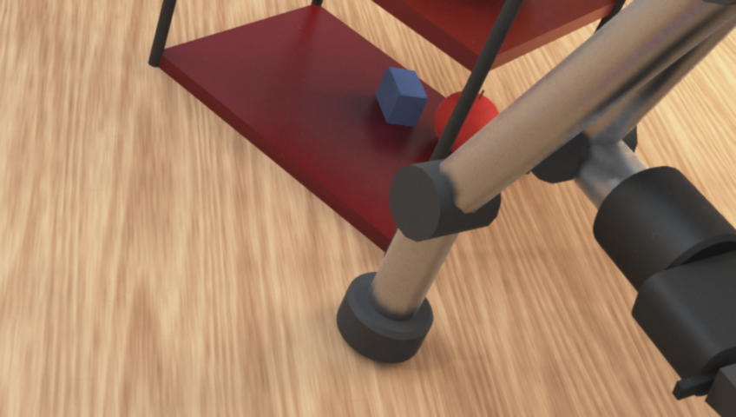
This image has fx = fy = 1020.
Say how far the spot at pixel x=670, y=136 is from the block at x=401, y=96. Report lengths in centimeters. 40.0 cm
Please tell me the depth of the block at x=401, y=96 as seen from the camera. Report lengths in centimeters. 97.8 cm
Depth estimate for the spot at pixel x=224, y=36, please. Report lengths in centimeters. 101.6 cm
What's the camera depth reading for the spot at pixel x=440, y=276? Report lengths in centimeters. 87.4 cm
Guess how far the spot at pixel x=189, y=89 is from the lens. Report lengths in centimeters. 95.0 cm
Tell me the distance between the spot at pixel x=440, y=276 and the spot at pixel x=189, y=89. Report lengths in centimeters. 29.3 cm
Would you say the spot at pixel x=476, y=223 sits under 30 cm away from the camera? no
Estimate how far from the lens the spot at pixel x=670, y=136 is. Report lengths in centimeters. 121.0 cm
